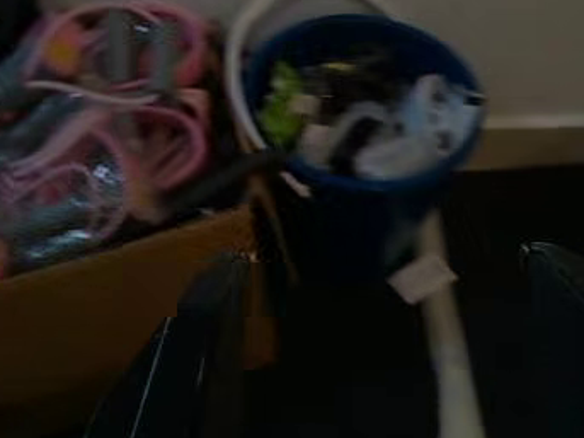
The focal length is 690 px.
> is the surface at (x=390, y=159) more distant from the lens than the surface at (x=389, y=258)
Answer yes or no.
no
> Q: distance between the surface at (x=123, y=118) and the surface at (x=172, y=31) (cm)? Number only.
12.1
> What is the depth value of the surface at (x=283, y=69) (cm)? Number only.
82.5
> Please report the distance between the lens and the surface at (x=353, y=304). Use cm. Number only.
93.3
